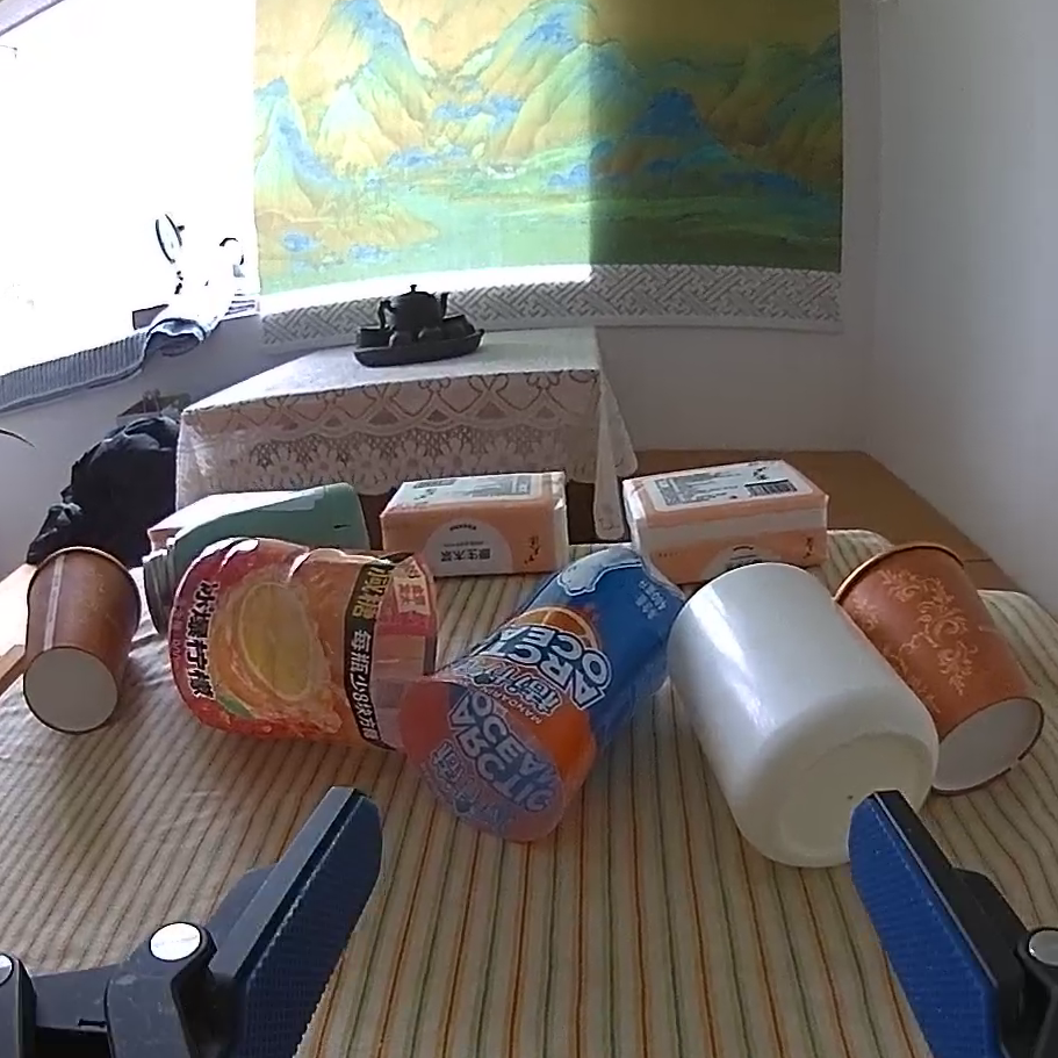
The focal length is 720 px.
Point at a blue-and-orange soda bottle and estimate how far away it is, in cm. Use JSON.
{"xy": [545, 700], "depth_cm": 22.8}
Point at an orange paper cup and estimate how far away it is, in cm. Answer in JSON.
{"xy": [80, 642], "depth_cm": 27.4}
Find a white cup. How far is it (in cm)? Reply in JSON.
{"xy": [799, 706], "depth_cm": 20.6}
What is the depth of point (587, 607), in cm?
27.1
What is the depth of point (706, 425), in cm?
183.2
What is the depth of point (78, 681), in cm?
27.6
